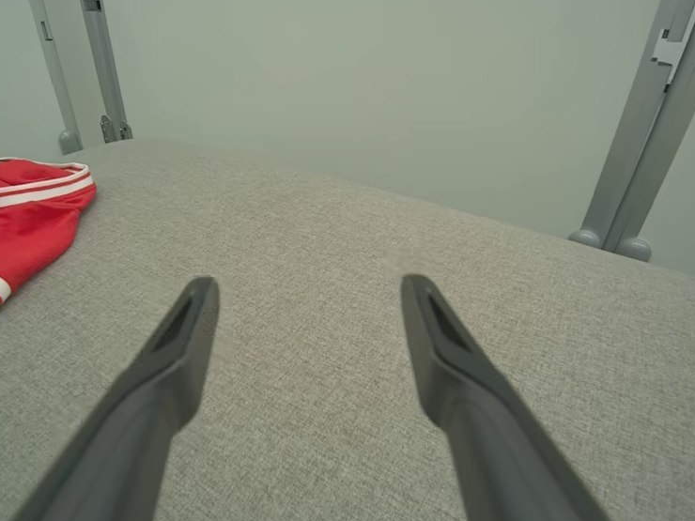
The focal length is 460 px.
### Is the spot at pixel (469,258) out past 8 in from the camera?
Yes.

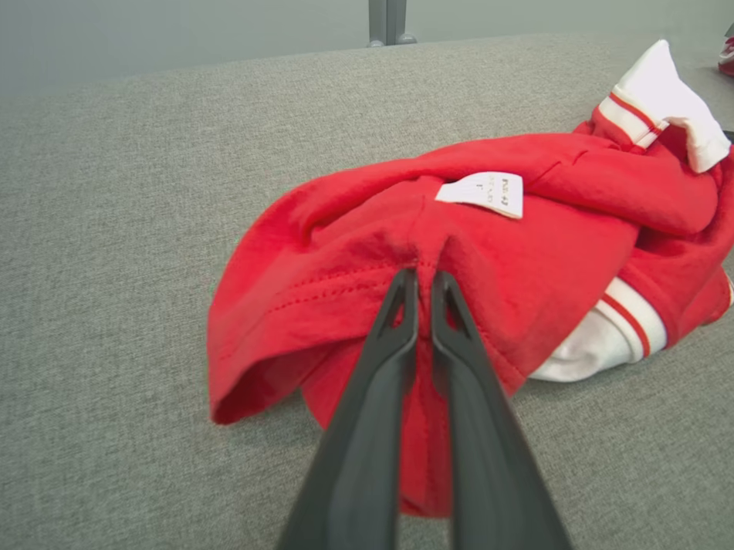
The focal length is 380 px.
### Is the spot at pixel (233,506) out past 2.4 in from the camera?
Yes.

